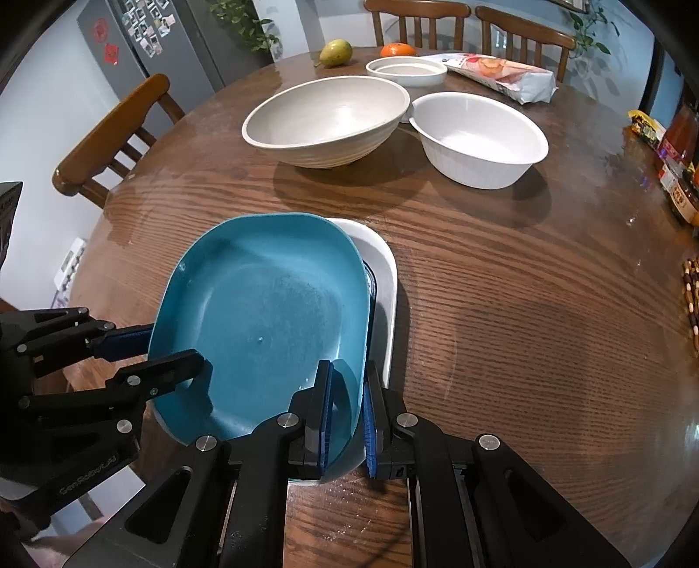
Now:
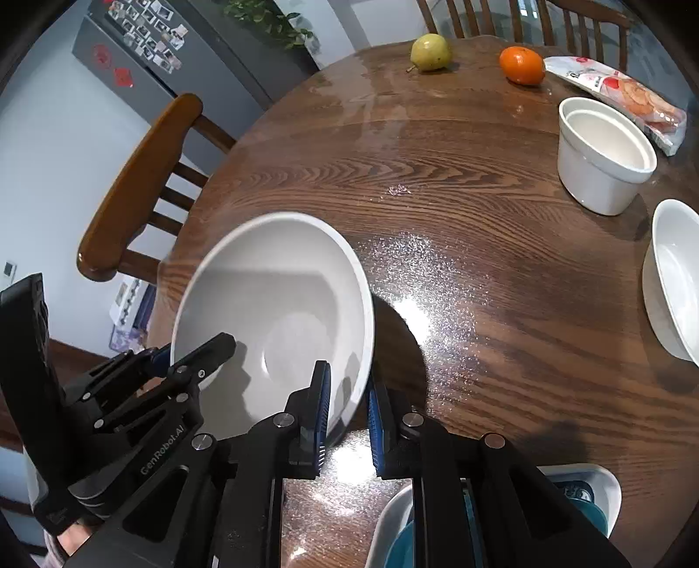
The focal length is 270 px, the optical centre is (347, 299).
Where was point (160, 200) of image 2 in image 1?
[120, 151]
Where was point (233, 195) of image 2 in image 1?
[173, 143]
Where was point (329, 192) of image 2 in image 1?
[230, 133]
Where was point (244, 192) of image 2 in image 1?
[181, 141]
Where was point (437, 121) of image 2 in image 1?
hidden
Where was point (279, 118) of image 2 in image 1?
[220, 98]
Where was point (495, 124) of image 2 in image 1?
hidden
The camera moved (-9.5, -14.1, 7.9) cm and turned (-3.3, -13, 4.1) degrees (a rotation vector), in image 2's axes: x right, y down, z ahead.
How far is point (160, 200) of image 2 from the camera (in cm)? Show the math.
Match in image 1: (120, 151)
Lens distortion: too large to triangulate
Depth by eye: about 41.2 cm
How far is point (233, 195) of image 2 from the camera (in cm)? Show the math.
Match in image 1: (173, 143)
Lens distortion: too large to triangulate
Depth by eye: about 31.2 cm
